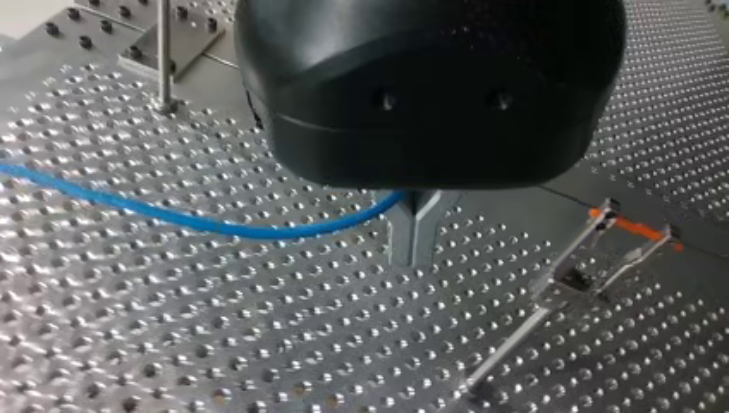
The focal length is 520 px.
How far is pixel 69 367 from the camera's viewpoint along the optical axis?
0.897 feet

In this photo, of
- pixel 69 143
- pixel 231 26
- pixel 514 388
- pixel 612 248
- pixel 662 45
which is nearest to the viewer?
pixel 514 388

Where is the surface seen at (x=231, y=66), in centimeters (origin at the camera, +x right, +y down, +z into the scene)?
(-12.5, -13.7, 47.5)

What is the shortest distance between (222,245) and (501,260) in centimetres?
21.0

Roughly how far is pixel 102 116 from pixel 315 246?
0.190 metres

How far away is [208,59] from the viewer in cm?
47.0

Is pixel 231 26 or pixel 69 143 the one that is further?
pixel 231 26

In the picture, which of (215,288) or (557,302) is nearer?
(557,302)

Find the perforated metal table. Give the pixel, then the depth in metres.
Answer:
[174, 329], 0.302 metres

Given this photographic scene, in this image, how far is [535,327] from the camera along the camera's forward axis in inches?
10.63

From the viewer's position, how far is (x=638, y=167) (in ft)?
1.802

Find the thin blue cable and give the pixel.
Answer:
(214, 226)

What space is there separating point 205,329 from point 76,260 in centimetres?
8.8

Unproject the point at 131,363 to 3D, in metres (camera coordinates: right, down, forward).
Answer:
(-0.128, 0.079, 0.283)

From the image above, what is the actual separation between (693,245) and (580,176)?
119 mm

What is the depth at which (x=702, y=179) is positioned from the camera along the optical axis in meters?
0.567

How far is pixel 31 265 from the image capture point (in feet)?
0.994

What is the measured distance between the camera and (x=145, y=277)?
31.8 centimetres

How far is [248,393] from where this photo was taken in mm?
289
